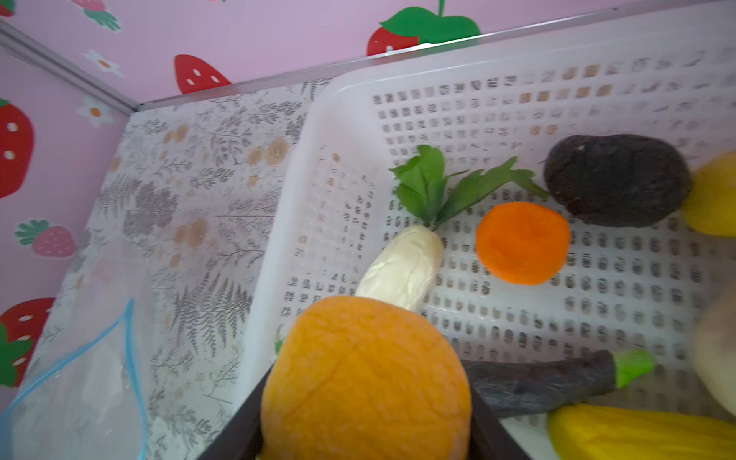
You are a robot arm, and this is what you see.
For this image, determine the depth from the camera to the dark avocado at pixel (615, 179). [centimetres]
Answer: 15.7
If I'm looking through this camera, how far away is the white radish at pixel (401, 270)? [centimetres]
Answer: 20.5
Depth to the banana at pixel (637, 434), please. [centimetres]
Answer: 13.6
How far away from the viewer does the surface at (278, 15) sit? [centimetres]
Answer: 34.8
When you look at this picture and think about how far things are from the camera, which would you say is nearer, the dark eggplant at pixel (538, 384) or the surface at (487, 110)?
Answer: dark eggplant at pixel (538, 384)
